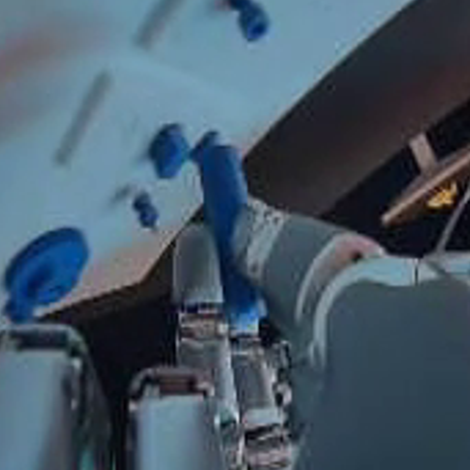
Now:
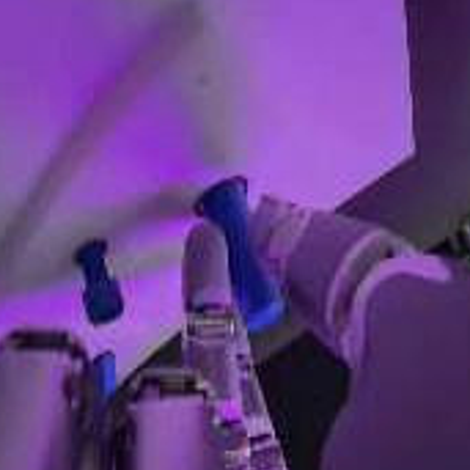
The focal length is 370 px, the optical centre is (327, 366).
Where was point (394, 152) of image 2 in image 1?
out of view
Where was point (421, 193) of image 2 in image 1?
[467, 19]
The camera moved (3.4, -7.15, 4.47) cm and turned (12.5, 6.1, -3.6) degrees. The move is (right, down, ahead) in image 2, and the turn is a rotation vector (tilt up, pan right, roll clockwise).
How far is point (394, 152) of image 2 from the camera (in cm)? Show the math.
Match in image 1: out of view, so can't triangulate
Depth by eye ≈ 19.8 cm
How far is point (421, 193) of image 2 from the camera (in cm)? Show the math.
Match in image 1: (467, 19)
Lens distortion: too large to triangulate
Depth by eye ≈ 30.2 cm
